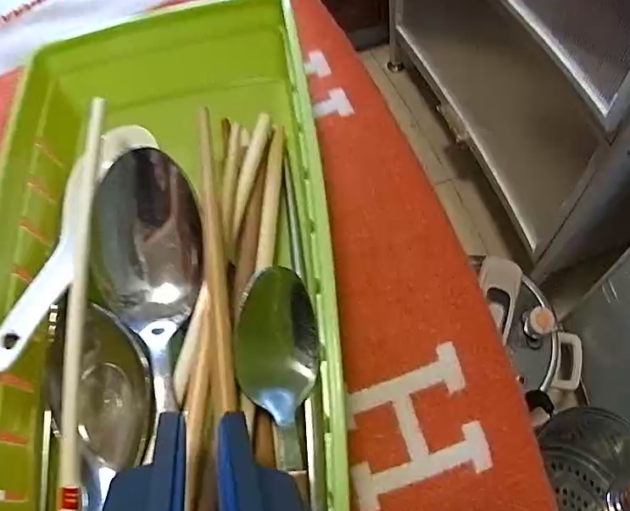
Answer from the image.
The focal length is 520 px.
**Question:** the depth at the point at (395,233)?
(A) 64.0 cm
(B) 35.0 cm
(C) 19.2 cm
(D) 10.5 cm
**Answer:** (C)

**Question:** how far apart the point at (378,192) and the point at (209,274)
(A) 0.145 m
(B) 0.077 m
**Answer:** (B)

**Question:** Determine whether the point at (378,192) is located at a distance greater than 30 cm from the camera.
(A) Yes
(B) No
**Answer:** (B)

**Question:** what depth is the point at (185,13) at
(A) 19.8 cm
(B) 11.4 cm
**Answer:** (A)

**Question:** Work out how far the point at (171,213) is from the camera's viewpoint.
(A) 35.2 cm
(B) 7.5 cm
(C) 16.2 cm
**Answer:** (C)

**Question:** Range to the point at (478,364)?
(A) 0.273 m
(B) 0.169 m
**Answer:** (B)

